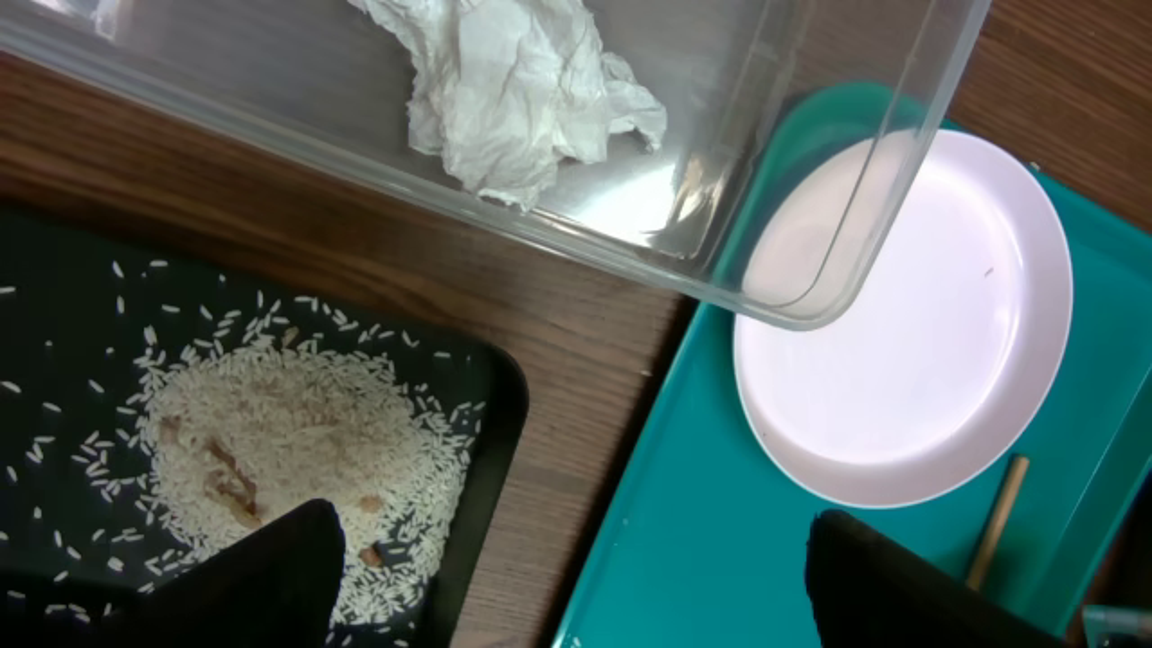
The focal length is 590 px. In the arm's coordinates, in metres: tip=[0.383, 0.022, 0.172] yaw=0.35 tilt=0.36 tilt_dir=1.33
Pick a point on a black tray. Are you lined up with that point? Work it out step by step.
Black tray: at (58, 312)
Where the gripper would land: (496, 338)
Offset right in the picture ≈ -0.170 m
Offset up in the picture ≈ 0.016 m
Picture right, in the arm's axes = (cos(yaw), sin(yaw)) = (cos(0.35), sin(0.35)) = (0.939, 0.343)
Picture up, in the arm's axes = (-sin(yaw), cos(yaw)) = (-0.343, 0.939)
Move = offset right * picture right + offset up * picture up = -0.170 * (0.939, 0.343) + 0.016 * (-0.343, 0.939) = (-0.165, -0.043) m
Goal = tip + move = (0.383, 0.022) + (-0.165, -0.043) = (0.218, -0.021) m
Length of the move = sqrt((-0.165)^2 + (-0.043)^2) = 0.171 m
Lined up (within 0.02 m)? 0.171 >= 0.02, so no
